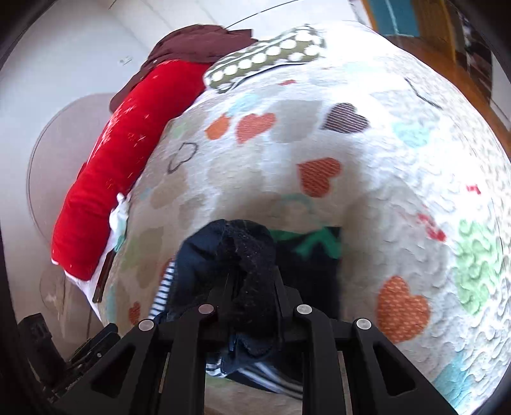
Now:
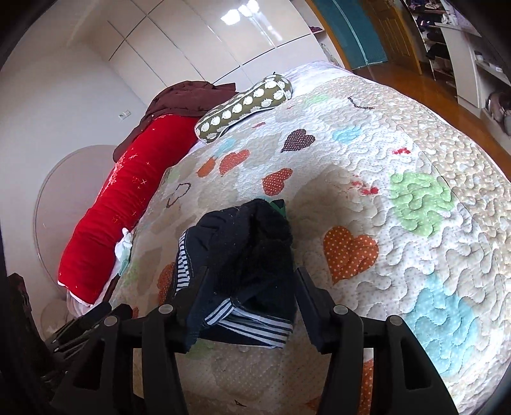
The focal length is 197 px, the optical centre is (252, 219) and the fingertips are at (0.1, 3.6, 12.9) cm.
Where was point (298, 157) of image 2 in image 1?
[348, 146]
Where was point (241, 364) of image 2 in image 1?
[264, 403]
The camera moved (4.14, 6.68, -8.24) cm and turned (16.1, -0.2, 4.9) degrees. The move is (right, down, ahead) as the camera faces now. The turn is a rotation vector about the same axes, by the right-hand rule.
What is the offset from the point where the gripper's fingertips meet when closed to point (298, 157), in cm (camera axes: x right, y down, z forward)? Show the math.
In image 1: (348, 146)
Lens distortion: too large to triangulate
Estimated depth ≈ 32.5 cm
Right of the camera ≈ 8.1 cm
Down from the camera ≈ -10.8 cm
Offset = (right, down, depth) − fingertips = (8.1, -10.8, 32.5) − (0.1, 3.6, 12.9) = (8.0, -14.4, 19.6) cm
Between the fingers? no
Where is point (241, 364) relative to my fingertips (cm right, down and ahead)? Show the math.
In image 1: (264, 403)
Lens distortion: too large to triangulate
Estimated depth ≈ 15.7 cm
Right of the camera ≈ -1.1 cm
Down from the camera ≈ 14.4 cm
Offset = (right, down, depth) − fingertips = (-1.1, 14.4, 15.7) − (0.1, 3.6, 12.9) = (-1.2, 10.8, 2.8) cm
Between the fingers? no
